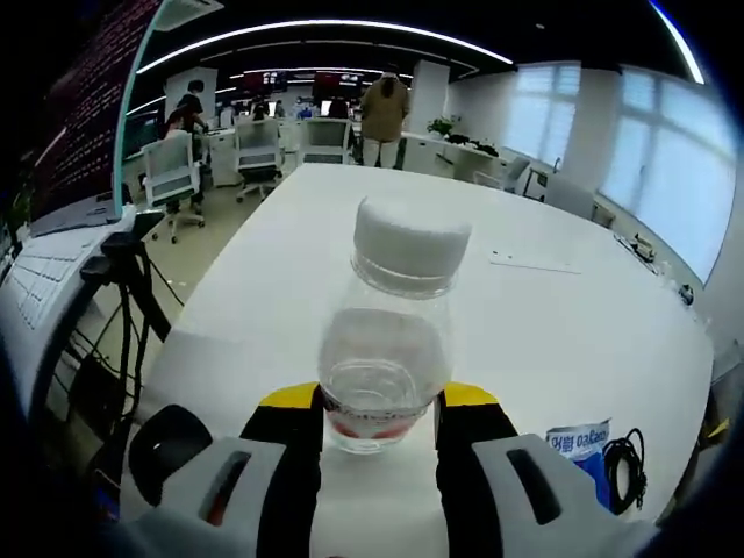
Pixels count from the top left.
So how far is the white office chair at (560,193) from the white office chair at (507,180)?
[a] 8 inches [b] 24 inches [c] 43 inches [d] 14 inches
c
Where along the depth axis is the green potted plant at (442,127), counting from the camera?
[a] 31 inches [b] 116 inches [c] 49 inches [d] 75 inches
b
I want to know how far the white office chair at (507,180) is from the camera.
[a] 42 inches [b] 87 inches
b
